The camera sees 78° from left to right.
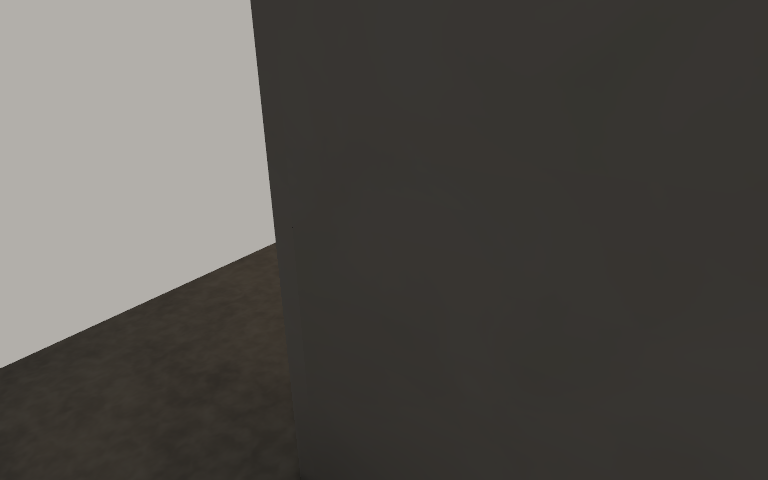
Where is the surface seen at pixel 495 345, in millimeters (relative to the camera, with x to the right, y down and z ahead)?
(171, 162, 734)

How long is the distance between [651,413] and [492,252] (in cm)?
29.3

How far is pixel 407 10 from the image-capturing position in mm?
634

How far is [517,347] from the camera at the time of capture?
2.338 feet

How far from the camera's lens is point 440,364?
2.657 feet

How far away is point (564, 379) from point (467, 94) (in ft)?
1.384

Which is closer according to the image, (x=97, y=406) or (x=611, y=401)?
(x=611, y=401)

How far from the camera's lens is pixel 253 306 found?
197.3 centimetres

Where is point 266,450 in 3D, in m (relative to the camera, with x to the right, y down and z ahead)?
(-0.315, 0.565, 1.286)

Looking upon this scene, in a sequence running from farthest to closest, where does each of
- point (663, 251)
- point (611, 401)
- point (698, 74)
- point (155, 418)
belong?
point (155, 418), point (611, 401), point (663, 251), point (698, 74)

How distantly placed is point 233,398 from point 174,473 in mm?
283

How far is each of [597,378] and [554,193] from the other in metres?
0.265

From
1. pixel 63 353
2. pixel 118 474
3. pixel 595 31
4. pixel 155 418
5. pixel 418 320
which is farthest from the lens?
pixel 63 353

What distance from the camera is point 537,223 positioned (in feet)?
2.071

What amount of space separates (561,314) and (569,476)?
278mm

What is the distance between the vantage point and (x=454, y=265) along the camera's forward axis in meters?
0.727

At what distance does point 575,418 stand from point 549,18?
54.1 centimetres

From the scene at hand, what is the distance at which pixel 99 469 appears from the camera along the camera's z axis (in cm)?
123.3

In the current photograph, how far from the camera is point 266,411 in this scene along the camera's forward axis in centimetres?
141.9

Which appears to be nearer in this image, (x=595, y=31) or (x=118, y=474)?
(x=595, y=31)

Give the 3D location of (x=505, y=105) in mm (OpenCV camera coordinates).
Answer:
(153, -169, 603)

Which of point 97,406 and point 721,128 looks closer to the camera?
point 721,128

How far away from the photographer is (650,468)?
657 millimetres
